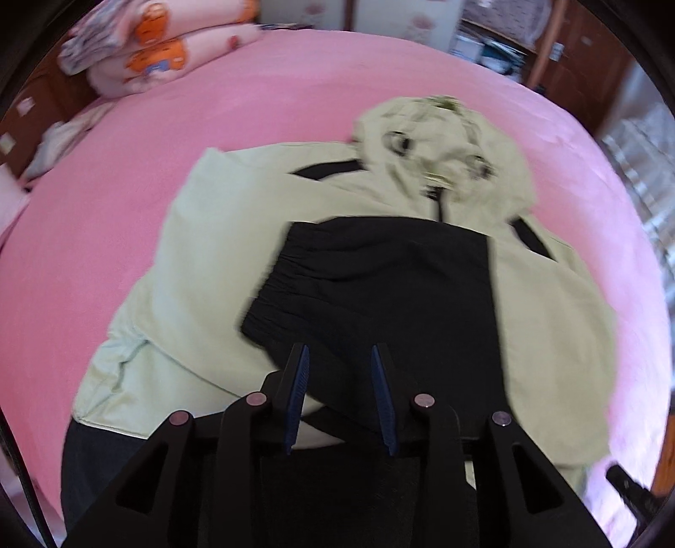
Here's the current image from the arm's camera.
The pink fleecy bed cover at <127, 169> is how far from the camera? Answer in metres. Maybe 0.298 metres.
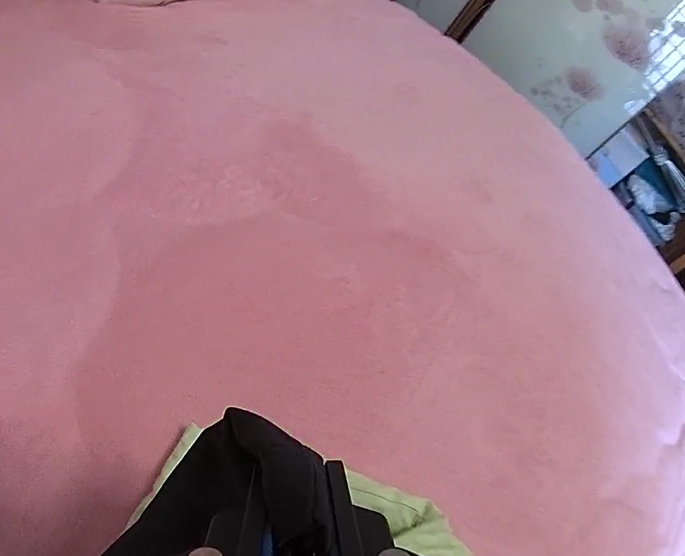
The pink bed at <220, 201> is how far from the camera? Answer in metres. Maybe 0.388 metres.
